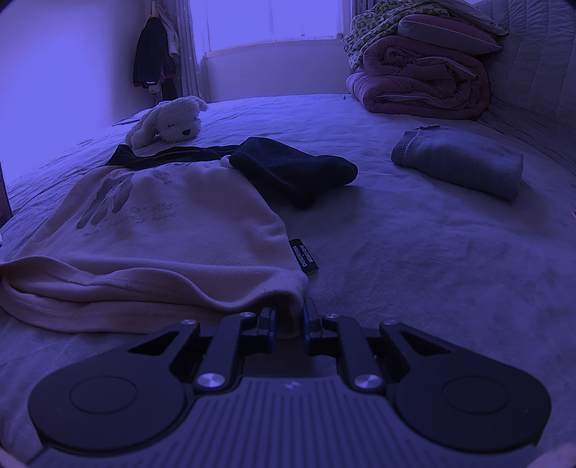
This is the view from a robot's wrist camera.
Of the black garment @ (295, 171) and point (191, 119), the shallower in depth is the black garment @ (295, 171).
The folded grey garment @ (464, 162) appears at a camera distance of 28.9 cm.
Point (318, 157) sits 29.4 cm from the camera.
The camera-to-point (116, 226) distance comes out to 25.7 cm.
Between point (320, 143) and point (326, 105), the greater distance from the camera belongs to point (326, 105).
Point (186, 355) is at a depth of 7.0 cm.
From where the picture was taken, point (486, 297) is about 15.1 cm away.
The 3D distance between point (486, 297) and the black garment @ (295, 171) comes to 21.4 cm.
